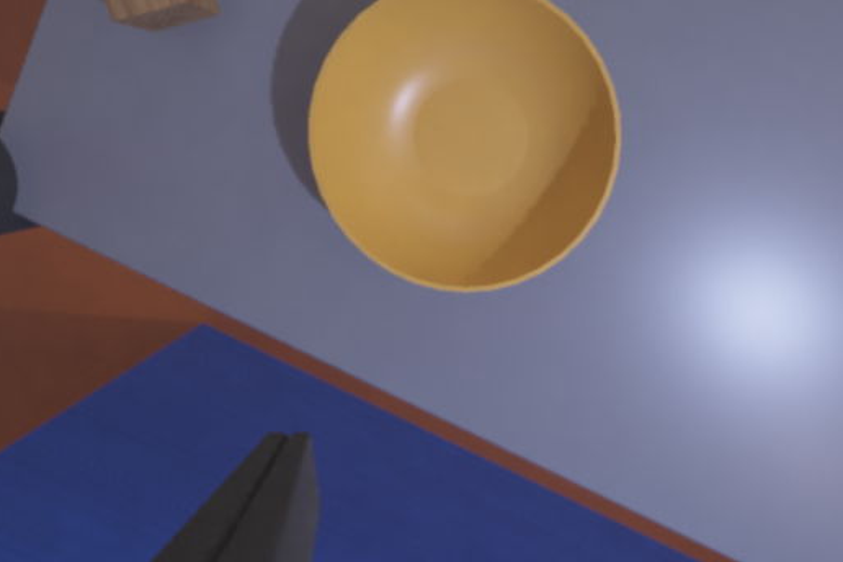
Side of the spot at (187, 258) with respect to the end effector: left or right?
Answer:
left
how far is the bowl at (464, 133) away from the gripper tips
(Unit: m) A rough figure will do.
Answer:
0.34 metres
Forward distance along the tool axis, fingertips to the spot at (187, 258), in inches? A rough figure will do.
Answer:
13 inches
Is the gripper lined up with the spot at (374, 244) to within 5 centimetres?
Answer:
no
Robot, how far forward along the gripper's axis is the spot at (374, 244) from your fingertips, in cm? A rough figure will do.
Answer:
29 centimetres
